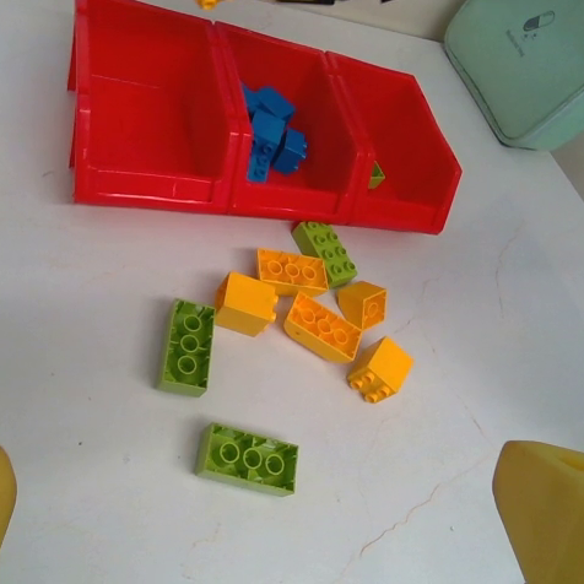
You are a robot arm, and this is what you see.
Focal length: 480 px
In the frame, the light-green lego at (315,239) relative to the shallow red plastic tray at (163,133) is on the right.
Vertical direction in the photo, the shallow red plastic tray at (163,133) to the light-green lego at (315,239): down.
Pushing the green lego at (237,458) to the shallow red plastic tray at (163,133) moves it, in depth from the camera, farther
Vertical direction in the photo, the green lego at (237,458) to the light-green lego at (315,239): up.
